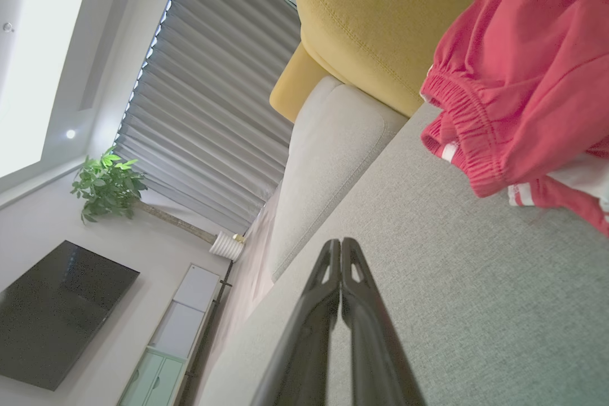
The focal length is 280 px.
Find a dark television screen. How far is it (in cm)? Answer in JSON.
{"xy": [50, 316], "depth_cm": 208.6}
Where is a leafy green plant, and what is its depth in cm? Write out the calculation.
Position in the image: (106, 183)
Edge pixels: (97, 159), (120, 216)
Size in pixels = sqrt((120 - 97)**2 + (216 - 159)**2) = 61 px
Physical size ~ 69.5 cm
Depth = focal length * physical size / size in pixels = 280 * 69.5 / 61 = 319.0 cm
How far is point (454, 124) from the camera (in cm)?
16.0
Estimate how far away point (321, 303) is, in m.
0.07
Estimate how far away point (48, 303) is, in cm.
213.4
